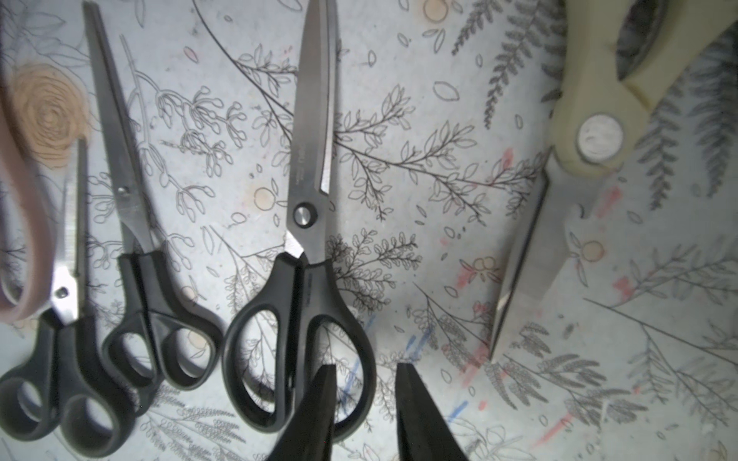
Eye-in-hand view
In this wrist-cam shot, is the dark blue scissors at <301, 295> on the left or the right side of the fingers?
I'd say left.

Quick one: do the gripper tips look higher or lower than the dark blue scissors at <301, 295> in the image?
The gripper tips are lower in the image.

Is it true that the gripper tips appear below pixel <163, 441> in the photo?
No.

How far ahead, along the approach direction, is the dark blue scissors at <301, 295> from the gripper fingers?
About 0.7 in, forward only.

